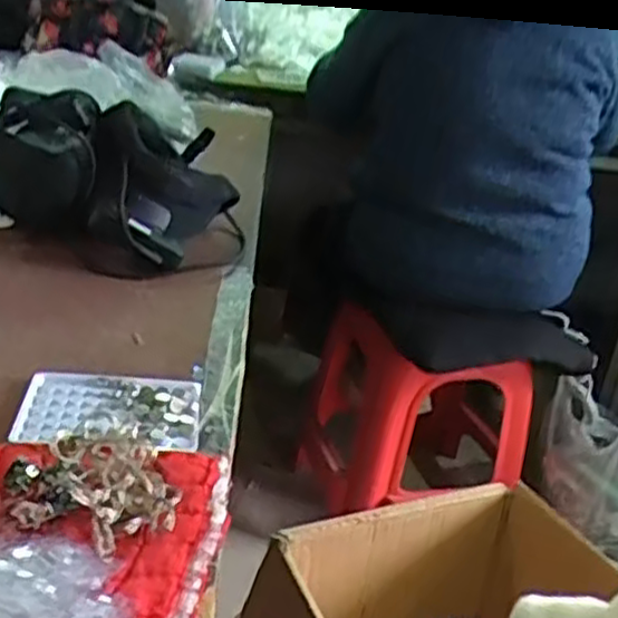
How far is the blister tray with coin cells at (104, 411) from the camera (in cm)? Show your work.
Endpoints: (19, 406), (199, 416)
Physical size ~ 13.6 cm
Size in the image = sqrt((199 - 19)**2 + (416 - 406)**2) = 180 px
Focal length ~ 810 px
Distance from the camera = focal length * physical size / size in the image = 810 * 13.6 / 180 = 61.2 cm
